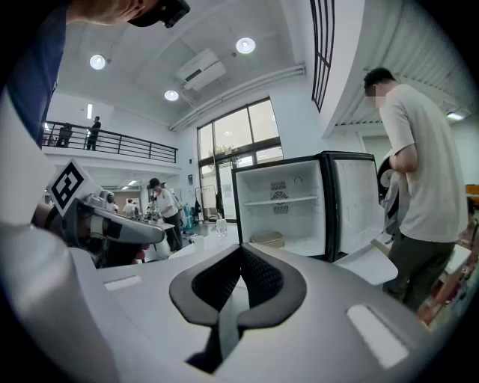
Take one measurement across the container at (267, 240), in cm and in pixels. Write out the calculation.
Real size ~ 17.9 cm
Edge pixels: (249, 240), (284, 240)
Size in pixels = 284 - 249 = 35 px
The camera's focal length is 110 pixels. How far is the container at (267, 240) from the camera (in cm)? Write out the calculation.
Distance from the camera = focal length * real size / size in pixels = 110 * 17.9 / 35 = 56.3 cm
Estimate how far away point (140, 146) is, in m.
3.399
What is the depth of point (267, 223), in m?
0.682
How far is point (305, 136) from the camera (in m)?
2.732
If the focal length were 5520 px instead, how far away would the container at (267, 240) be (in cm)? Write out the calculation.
Distance from the camera = focal length * real size / size in pixels = 5520 * 17.9 / 35 = 2823.1 cm
